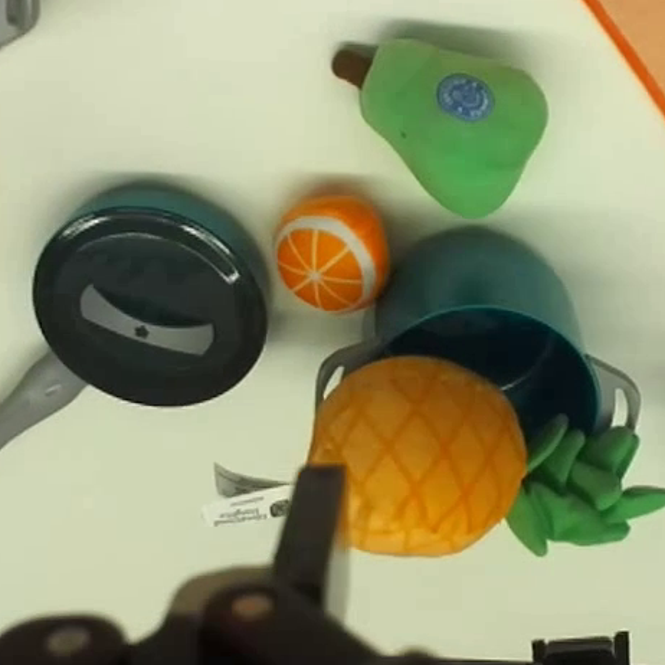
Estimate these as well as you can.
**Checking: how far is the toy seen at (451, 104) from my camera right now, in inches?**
16.9 in

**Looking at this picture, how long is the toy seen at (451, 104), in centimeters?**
7.9 cm

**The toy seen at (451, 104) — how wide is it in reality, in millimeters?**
54 mm

